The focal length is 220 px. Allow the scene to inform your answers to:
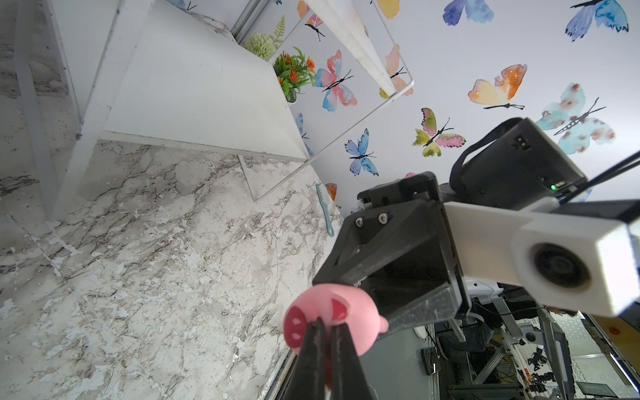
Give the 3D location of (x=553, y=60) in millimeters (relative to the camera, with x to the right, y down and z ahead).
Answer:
(498, -291, 485)

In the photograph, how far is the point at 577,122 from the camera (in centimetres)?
50.7

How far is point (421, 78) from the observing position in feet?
1.939

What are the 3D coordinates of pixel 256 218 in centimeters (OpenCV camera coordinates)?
(-14.0, 2.8, 47.1)

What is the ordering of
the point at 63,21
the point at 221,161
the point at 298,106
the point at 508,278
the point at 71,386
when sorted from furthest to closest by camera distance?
the point at 298,106 > the point at 221,161 > the point at 71,386 > the point at 63,21 > the point at 508,278

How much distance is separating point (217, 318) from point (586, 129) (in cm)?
83.2

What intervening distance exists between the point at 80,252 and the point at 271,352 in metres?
0.294

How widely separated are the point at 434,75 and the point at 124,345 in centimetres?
75.8

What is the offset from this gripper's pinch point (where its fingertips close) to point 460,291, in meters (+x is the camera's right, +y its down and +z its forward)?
(0.084, 0.000, 0.041)

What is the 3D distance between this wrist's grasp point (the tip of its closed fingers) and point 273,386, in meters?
0.363

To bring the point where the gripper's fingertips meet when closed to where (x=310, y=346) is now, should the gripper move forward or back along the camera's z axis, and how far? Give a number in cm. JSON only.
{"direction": "back", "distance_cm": 2.0}

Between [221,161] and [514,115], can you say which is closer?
[221,161]

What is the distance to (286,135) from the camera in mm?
377

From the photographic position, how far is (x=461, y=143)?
0.613m

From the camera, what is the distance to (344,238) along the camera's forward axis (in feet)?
0.489

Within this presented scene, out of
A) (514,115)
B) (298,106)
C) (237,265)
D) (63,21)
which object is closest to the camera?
(63,21)

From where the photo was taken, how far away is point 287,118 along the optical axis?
406 mm

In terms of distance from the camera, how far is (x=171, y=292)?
0.996 ft

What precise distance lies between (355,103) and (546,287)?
66.8cm

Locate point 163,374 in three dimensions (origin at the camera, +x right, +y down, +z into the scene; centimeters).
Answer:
(-19.0, 19.0, 26.6)

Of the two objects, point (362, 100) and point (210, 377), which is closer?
point (210, 377)

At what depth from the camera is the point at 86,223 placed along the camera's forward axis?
0.265 metres

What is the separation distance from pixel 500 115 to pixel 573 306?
2.064ft

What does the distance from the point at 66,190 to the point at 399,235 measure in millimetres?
295

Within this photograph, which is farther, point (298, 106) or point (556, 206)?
point (298, 106)

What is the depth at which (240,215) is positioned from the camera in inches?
17.46

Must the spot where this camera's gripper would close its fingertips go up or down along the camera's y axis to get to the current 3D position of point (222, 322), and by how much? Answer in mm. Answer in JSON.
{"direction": "down", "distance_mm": 118}
